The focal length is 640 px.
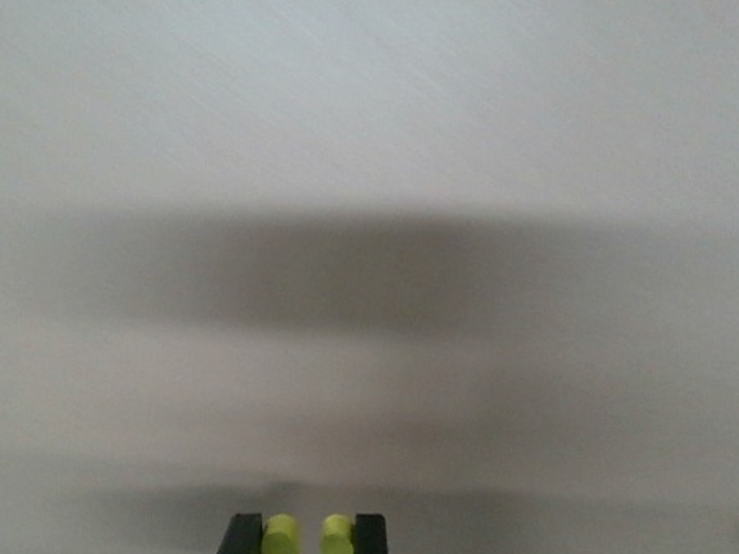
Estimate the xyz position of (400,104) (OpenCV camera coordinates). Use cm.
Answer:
(0.7, -4.2, 15.7)

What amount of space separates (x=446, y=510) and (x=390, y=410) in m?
0.035

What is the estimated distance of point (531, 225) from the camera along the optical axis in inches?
6.42

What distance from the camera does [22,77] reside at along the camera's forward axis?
15.4 cm

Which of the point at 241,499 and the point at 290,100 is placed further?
the point at 241,499

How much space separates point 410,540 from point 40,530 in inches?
4.28

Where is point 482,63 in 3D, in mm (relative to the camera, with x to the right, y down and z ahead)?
(27, -51, 155)

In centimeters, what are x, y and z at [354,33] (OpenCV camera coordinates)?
(-0.4, -5.8, 15.4)

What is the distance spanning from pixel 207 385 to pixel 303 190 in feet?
0.193

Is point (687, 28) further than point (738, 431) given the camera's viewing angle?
No

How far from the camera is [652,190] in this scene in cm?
16.2

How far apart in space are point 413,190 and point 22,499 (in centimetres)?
14.2

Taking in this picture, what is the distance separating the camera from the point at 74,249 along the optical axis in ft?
0.533

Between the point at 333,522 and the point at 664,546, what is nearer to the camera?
the point at 333,522

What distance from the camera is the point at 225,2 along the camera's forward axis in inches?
5.97

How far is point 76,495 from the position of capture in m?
0.176

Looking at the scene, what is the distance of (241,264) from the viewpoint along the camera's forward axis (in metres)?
0.164

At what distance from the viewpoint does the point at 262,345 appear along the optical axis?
0.551 ft

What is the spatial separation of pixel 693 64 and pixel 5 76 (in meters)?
0.167

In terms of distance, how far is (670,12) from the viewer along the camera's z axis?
0.505 feet

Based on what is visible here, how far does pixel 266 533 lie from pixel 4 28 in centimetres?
13.5
